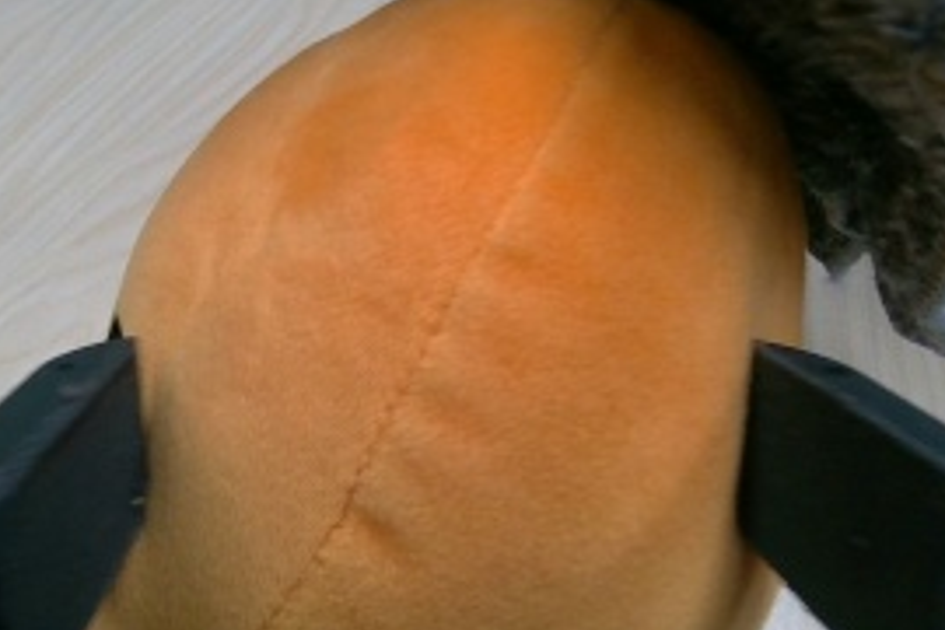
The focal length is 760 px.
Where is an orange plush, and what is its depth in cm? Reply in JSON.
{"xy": [463, 274], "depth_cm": 7.2}
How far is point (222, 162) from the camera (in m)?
0.092
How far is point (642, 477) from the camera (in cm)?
7.4
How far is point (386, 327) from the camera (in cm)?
7.3
